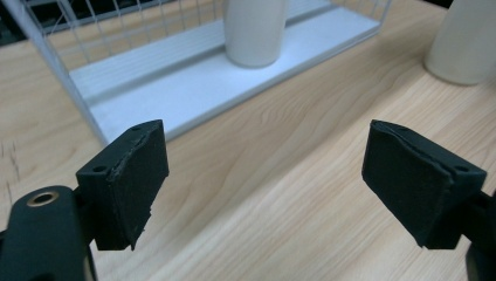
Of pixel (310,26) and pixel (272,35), pixel (272,35) is higher.
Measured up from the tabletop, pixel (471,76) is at 1.6 centimeters.
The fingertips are 10.1 centimeters off the tabletop.
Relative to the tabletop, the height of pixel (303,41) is 1.7 centimeters.
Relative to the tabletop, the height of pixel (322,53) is 1.6 centimeters.
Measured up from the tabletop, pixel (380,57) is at 0.0 centimeters.
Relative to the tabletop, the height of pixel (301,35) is 1.7 centimeters.
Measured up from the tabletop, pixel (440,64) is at 1.8 centimeters.
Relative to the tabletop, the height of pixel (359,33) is 1.6 centimeters.
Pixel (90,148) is 0.0 centimeters above the tabletop.
